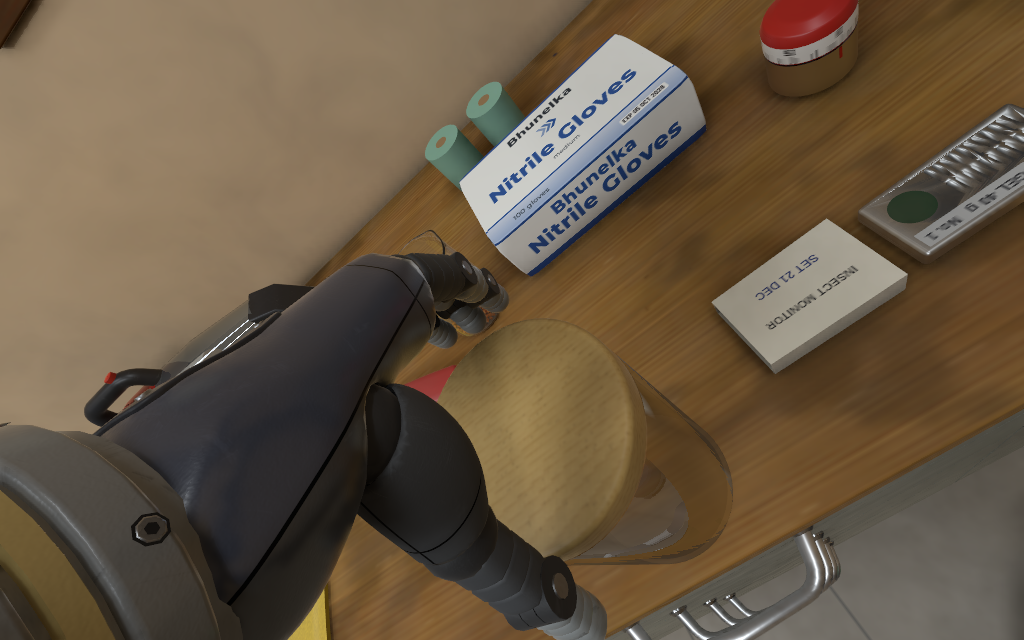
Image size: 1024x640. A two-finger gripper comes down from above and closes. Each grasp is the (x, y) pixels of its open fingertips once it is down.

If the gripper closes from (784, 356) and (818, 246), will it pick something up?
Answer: No

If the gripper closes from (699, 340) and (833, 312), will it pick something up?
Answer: No

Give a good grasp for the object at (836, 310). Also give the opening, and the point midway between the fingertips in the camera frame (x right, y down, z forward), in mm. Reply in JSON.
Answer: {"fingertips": [[759, 262], [852, 344]], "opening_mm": 83, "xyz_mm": [196, -14, 307]}

